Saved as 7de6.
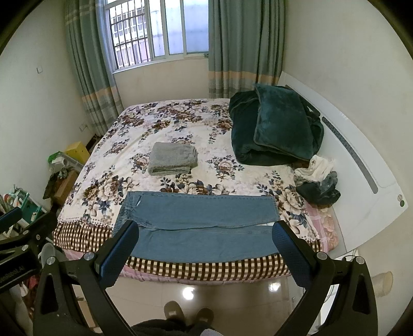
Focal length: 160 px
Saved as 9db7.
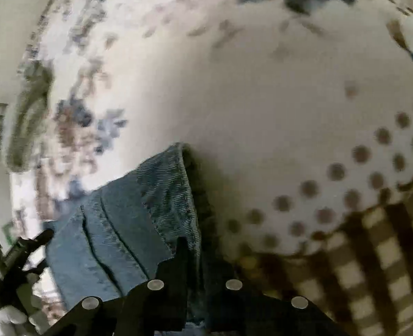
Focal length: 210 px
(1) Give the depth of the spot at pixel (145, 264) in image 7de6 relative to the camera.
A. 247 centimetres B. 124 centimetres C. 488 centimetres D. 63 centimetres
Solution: D
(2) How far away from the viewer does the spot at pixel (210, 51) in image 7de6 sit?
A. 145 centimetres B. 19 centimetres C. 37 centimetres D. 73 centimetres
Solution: A
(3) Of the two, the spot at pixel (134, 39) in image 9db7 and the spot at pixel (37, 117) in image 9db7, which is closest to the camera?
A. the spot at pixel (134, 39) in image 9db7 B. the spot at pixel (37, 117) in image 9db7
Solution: A
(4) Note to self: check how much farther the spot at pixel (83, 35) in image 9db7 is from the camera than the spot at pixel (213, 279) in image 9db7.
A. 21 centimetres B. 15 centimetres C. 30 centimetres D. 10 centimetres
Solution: A
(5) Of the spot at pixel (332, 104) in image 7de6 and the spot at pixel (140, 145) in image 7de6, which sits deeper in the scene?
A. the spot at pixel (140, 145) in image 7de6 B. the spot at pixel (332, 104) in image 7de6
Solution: A
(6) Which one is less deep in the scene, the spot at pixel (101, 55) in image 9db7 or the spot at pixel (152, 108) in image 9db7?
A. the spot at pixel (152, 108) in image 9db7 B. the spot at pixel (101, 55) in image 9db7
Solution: A
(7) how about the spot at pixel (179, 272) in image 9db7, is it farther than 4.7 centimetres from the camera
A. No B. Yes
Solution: B
